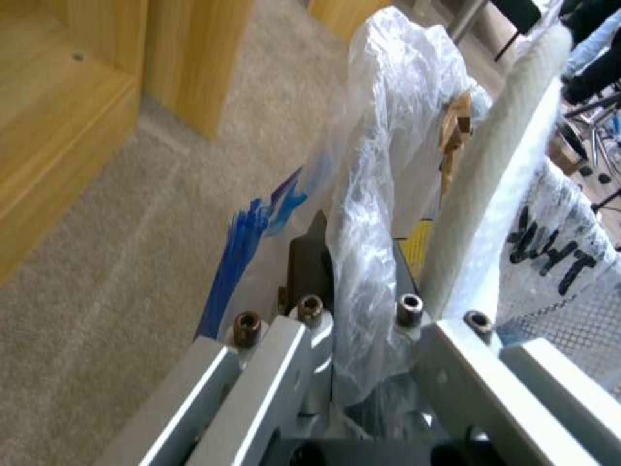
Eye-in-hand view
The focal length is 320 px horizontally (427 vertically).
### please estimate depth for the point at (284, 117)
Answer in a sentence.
Looking through the camera, the point at (284, 117) is about 81.1cm away.

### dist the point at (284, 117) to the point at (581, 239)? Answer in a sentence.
The real-world distance between the point at (284, 117) and the point at (581, 239) is approximately 68.8cm.

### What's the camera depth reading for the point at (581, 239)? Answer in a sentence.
The point at (581, 239) has a depth from the camera of 21.2cm.

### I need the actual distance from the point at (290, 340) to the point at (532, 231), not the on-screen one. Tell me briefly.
Straight-line distance, the point at (290, 340) to the point at (532, 231): 22.1cm.

